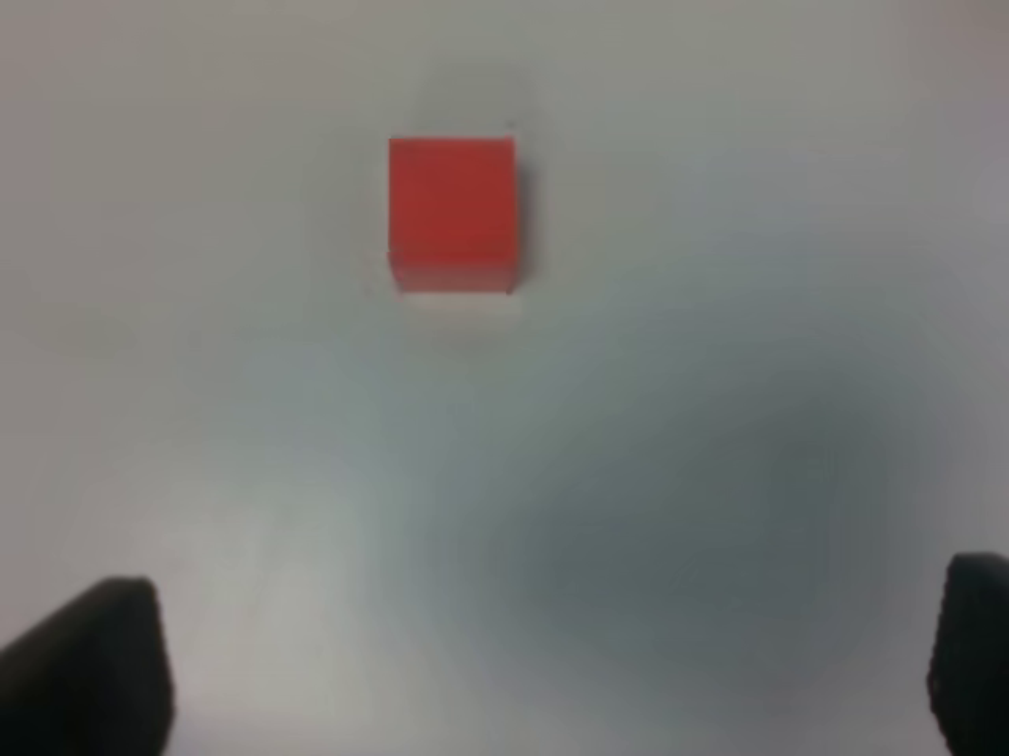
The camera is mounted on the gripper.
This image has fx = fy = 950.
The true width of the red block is 1.5 in.
